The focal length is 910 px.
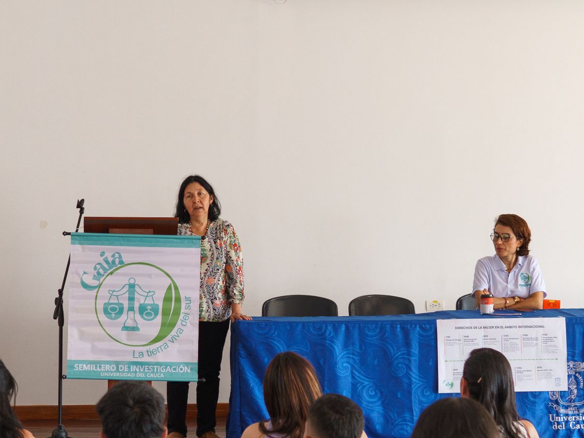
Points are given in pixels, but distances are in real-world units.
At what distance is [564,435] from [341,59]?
321 cm

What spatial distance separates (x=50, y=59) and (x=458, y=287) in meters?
3.55

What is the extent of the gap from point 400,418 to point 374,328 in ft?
1.73

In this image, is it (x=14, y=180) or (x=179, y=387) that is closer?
(x=179, y=387)

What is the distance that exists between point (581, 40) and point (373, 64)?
163cm

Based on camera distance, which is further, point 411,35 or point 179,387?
point 411,35

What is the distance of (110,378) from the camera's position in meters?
4.86

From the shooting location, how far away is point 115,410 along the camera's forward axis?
274cm

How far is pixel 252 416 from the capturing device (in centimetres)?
499

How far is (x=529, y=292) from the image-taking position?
5.75 metres

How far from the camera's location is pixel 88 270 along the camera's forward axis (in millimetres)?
4915

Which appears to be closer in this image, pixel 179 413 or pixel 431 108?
pixel 179 413

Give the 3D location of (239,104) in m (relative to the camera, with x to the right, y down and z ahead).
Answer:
(-0.40, -0.86, 6.89)

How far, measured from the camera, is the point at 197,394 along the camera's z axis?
5.65m

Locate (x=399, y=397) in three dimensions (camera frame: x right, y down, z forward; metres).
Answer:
(0.59, 0.99, 5.08)

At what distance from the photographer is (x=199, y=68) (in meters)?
6.83

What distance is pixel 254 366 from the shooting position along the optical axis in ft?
16.3

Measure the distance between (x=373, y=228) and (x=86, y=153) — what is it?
2262 mm

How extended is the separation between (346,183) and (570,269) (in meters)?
1.87

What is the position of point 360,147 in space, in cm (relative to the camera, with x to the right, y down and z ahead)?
(52, -54, 705)

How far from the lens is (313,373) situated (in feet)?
11.0
